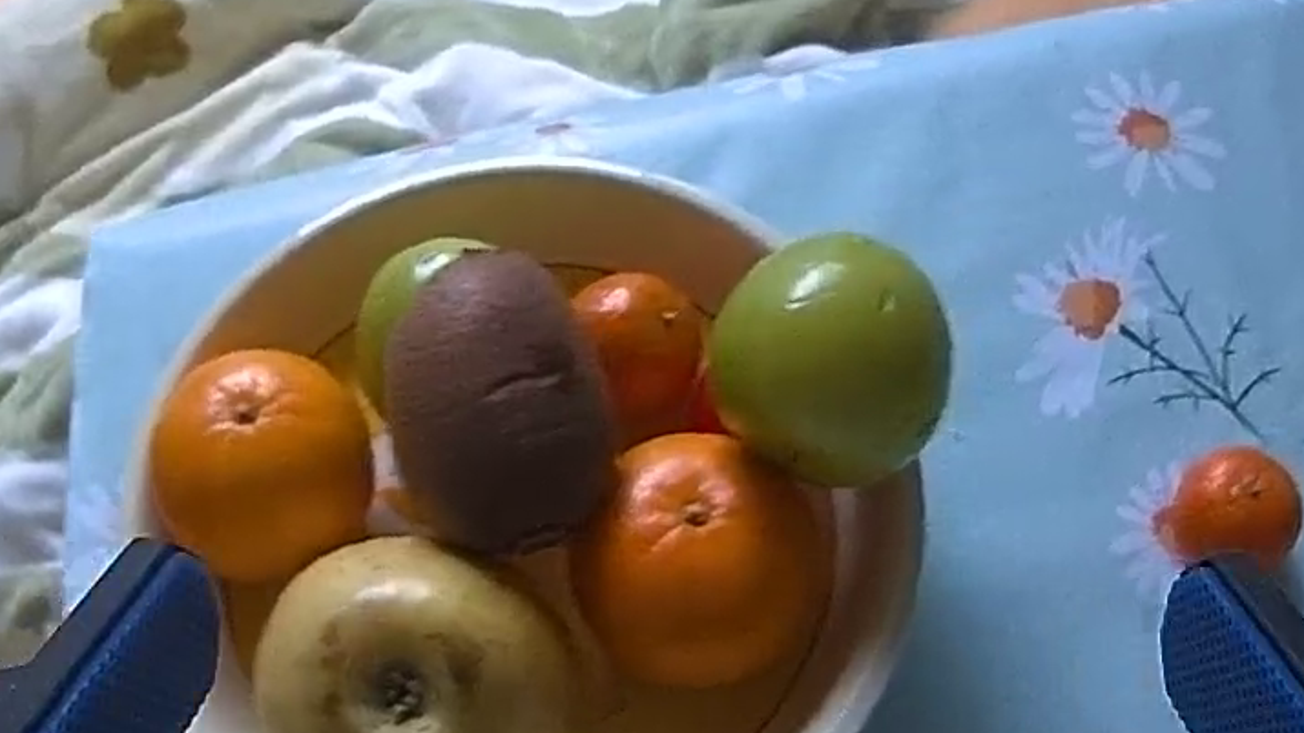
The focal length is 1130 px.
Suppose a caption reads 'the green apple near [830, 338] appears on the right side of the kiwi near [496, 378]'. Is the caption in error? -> No
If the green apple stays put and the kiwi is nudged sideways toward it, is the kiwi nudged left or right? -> Right
